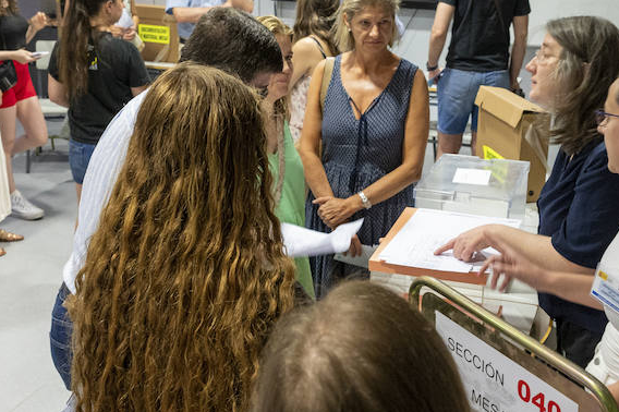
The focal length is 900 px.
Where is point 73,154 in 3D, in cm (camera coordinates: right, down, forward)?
(-106, -24, 405)

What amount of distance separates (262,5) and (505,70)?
2.90 meters

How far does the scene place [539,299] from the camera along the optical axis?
221cm

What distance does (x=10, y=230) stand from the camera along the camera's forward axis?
507 centimetres

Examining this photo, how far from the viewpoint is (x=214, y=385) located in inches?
49.7

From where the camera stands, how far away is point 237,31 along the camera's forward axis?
202 centimetres

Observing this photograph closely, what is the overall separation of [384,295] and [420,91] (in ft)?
7.53

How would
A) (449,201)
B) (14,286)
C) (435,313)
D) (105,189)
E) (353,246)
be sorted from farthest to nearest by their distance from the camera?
(14,286), (449,201), (353,246), (105,189), (435,313)

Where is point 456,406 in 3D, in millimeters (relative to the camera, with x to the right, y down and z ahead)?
(126, 170, 786)

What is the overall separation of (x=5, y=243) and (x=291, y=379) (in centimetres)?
446

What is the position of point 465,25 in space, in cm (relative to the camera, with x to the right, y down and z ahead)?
(87, -101, 496)

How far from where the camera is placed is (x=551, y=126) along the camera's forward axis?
2192 millimetres

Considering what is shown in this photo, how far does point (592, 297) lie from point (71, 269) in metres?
1.10

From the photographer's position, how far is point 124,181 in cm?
133

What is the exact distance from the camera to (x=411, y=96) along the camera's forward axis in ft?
9.99

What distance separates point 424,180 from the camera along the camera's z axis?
281 centimetres

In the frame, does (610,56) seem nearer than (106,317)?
No

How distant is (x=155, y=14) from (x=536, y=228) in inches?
174

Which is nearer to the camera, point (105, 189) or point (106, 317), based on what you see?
point (106, 317)

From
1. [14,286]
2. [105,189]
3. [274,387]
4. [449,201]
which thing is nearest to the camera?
[274,387]

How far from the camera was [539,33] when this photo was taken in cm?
653

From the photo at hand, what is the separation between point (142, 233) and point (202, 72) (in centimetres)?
26

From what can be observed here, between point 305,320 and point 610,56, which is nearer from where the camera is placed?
point 305,320
